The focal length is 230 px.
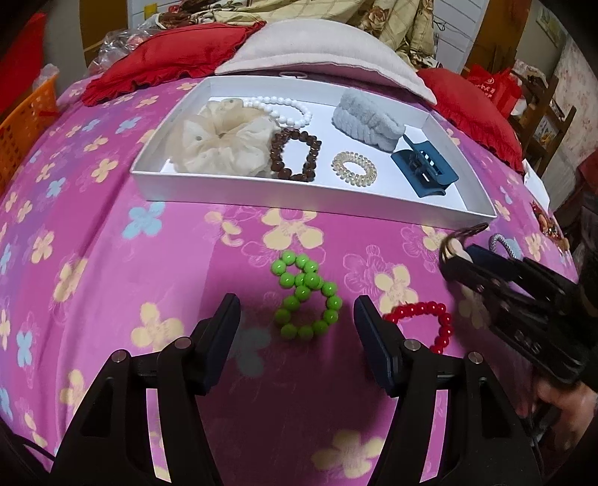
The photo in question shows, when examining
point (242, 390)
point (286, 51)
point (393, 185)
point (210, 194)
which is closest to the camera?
point (242, 390)

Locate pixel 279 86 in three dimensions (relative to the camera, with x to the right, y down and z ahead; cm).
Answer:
(-2.2, -21.4, 26.0)

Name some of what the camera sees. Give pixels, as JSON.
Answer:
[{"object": "green bracelet", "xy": [305, 295]}, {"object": "red bracelet", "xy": [429, 318]}]

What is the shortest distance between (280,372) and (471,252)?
0.19 meters

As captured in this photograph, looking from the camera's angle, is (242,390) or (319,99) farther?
(319,99)

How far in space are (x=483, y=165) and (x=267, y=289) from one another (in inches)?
16.26

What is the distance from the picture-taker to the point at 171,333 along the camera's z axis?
11.6 cm

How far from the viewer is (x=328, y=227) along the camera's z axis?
17.1cm

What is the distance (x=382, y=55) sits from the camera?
30.2 centimetres

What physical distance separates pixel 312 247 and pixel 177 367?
0.12 meters

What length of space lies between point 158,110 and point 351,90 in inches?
10.23

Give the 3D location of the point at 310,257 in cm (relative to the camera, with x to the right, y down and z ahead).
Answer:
(1.0, 0.9, 15.6)

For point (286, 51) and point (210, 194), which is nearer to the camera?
point (210, 194)

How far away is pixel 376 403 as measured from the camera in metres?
0.11

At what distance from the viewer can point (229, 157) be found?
0.16 metres

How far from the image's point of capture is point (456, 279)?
0.15 metres

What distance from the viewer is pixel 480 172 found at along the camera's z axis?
0.27m

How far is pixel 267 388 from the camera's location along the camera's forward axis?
10.9 cm
